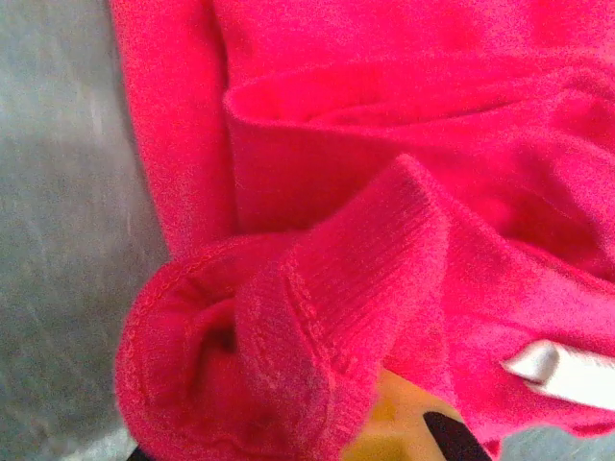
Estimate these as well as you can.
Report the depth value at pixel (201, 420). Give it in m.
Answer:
0.063
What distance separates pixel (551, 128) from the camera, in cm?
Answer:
11.9
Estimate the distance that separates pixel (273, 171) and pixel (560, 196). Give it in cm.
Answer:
9.4
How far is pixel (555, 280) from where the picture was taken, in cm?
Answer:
10.6
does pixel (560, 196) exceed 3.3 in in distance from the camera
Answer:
yes
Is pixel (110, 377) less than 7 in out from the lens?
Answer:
yes
